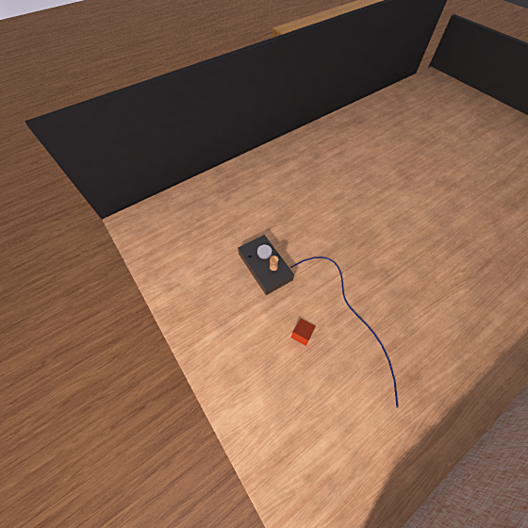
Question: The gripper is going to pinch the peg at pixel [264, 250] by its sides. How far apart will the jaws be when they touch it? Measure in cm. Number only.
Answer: 4.0

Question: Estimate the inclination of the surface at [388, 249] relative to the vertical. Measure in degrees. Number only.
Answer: 90

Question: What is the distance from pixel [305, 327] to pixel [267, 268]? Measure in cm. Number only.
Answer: 18.5

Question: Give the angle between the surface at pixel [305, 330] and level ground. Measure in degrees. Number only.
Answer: 41

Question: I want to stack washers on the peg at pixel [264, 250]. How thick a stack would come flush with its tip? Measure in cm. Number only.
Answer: 1.0

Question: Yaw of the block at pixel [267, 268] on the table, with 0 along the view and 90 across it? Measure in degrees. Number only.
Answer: 31

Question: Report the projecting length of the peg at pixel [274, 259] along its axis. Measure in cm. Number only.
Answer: 4.1

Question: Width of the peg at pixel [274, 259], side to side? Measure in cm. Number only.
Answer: 2.2

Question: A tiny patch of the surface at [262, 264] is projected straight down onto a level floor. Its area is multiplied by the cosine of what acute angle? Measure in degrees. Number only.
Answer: 0

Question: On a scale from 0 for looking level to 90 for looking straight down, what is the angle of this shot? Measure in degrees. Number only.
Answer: 60

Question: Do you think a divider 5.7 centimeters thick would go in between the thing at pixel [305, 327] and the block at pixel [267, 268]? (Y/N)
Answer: Y

